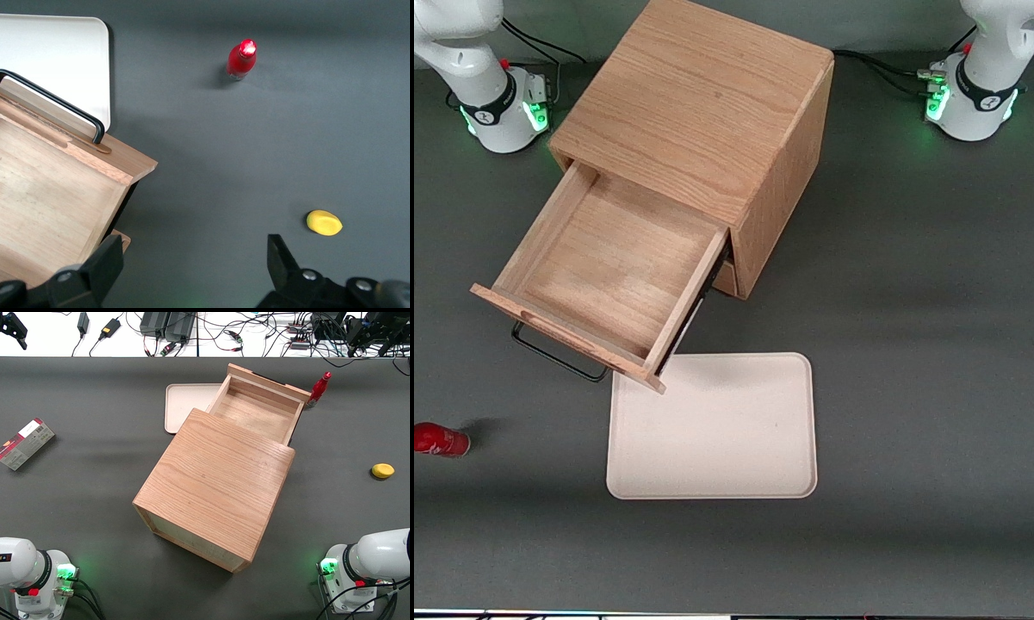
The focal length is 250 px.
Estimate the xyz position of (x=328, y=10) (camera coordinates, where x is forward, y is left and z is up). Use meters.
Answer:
(0.563, -0.279, 0.331)

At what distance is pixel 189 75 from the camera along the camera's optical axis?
23.21 inches

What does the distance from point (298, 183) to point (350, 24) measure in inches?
15.47

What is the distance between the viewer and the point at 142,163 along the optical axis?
395mm

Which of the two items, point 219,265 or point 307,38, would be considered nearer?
point 307,38

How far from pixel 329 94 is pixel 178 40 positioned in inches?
15.02

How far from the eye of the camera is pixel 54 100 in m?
0.33

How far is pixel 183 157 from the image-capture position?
2.025 feet

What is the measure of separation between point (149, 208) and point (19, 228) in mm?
277

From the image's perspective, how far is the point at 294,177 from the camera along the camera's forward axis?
2.039ft

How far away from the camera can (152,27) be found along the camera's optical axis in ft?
1.89

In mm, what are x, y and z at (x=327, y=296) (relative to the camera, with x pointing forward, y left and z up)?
(89, -43, -52)

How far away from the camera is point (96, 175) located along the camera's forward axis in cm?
41.0

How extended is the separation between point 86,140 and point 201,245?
0.43 meters

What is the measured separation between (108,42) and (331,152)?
0.60 m

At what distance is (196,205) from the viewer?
63.4 cm

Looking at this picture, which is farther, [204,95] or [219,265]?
[219,265]

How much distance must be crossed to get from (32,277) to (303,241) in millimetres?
602

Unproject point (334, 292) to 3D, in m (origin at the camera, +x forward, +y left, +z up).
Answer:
(0.093, -0.048, -0.052)

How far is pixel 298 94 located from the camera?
1.944 feet

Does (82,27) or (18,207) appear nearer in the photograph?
(18,207)
